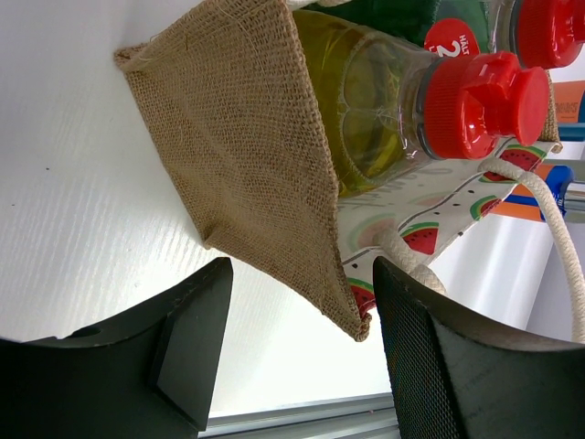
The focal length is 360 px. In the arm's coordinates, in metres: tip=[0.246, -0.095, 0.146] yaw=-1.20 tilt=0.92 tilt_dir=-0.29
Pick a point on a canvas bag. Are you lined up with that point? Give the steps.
Canvas bag: pixel (220, 82)
Where the gripper would land if it went straight down: (181, 218)
Gap right in the image ≈ -0.017 m (measured parallel to the ground, though from here the point appears right of the landing spot)
Gap up in the image ≈ 0.076 m
Image right, in the arm's axes = (cos(yaw), sin(yaw)) = (cos(-1.20), sin(-1.20)) = (0.362, -0.932)
Image up, in the arm's axes = (-sin(yaw), cos(yaw)) = (0.932, 0.362)
Move = gap right × image right + gap up × image up = -0.017 × (0.362, -0.932) + 0.076 × (0.932, 0.362) = (0.065, 0.043) m
New position = tip + move = (0.246, -0.095) + (0.065, 0.043) = (0.311, -0.052) m
Distance to move = √(0.065² + 0.043²) = 0.078 m
Lined up (within 0.02 m)? 0.078 ≥ 0.02, so no
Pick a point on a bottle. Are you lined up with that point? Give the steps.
Bottle: pixel (400, 107)
Where the gripper would land if it went straight down: (181, 218)
Gap right in the image ≈ 0.009 m
Gap up in the image ≈ 0.061 m
Image right, in the arm's axes = (cos(yaw), sin(yaw)) = (cos(-1.20), sin(-1.20)) = (0.362, -0.932)
Image up, in the arm's axes = (-sin(yaw), cos(yaw)) = (0.932, 0.362)
Move = gap right × image right + gap up × image up = 0.009 × (0.362, -0.932) + 0.061 × (0.932, 0.362) = (0.060, 0.014) m
New position = tip + move = (0.246, -0.095) + (0.060, 0.014) = (0.306, -0.081) m
Distance to move = √(0.060² + 0.014²) = 0.062 m
Lined up (within 0.02 m)? 0.062 ≥ 0.02, so no
